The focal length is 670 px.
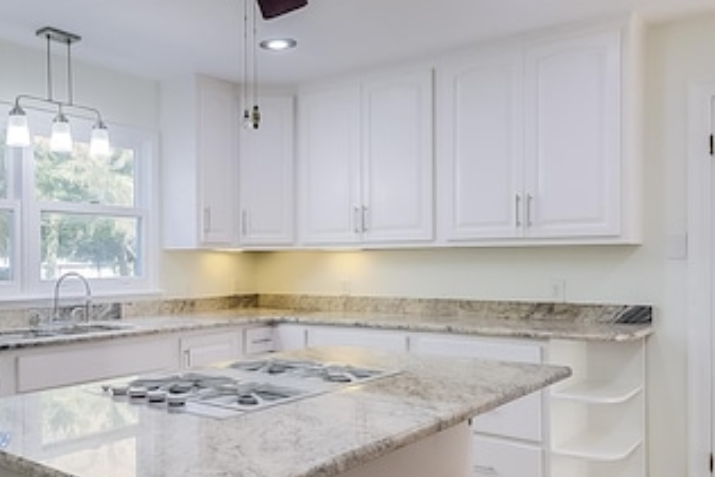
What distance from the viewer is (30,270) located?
10.9 ft

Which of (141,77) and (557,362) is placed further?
(141,77)

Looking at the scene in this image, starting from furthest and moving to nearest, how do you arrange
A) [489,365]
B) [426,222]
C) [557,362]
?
1. [426,222]
2. [557,362]
3. [489,365]

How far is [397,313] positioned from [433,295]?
26cm

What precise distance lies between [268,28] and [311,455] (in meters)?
2.62

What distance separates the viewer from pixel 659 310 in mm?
3639

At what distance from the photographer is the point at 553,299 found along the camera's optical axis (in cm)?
388

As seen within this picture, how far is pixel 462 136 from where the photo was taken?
3.87 metres

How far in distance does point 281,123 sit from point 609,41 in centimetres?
189

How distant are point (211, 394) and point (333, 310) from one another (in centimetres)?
298

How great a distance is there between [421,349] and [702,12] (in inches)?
79.6

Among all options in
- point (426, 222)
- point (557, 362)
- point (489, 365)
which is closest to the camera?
point (489, 365)

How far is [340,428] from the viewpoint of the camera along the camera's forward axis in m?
1.34

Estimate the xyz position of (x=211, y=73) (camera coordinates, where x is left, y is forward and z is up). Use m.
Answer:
(0.91, 4.08, 1.01)

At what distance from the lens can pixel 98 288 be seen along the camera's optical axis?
3.71 meters

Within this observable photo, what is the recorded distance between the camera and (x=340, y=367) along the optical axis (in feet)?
6.68

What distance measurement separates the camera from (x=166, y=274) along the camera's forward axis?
13.7 feet

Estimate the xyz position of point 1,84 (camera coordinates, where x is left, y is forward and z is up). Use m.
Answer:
(1.82, 3.21, 0.80)

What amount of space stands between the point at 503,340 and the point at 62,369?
6.74ft

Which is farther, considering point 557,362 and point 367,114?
point 367,114

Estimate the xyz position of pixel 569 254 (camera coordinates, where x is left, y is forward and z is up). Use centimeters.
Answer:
(-108, 386, -10)

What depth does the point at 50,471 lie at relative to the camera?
1004 mm

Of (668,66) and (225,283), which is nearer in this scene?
(668,66)
